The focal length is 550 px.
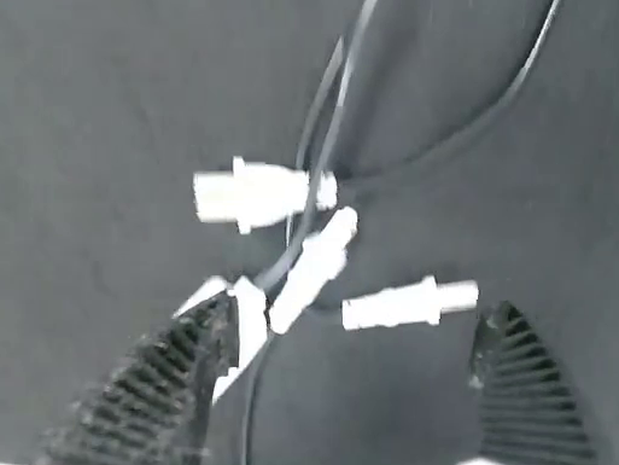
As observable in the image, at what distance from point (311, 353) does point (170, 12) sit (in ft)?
0.479

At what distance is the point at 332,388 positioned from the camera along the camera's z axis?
0.795ft

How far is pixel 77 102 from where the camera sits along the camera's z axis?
0.197m

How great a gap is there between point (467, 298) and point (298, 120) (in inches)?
4.15

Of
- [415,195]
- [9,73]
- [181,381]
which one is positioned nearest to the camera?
[181,381]

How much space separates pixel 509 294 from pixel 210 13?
0.548 feet

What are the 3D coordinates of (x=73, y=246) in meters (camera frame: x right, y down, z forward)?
(-0.093, 0.006, 0.210)

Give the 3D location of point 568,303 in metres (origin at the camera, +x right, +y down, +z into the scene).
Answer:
(0.113, 0.031, 0.247)

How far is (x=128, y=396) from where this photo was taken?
3.70 inches

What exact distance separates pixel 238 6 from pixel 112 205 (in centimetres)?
8.8

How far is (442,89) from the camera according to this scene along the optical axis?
0.703 ft

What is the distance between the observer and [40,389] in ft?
0.735

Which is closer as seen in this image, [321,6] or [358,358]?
[321,6]

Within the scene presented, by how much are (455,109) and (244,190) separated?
88 millimetres

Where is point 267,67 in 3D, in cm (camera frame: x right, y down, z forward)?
(-1.6, -6.1, 20.3)

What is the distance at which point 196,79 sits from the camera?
0.201 metres

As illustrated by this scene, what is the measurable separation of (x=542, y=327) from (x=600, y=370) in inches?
1.49

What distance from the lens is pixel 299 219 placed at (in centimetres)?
21.8

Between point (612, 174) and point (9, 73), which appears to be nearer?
point (9, 73)

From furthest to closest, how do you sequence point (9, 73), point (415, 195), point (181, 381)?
point (415, 195), point (9, 73), point (181, 381)

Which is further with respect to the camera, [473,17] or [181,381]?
[473,17]

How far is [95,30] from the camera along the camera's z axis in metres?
0.192

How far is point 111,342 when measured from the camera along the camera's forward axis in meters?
0.223
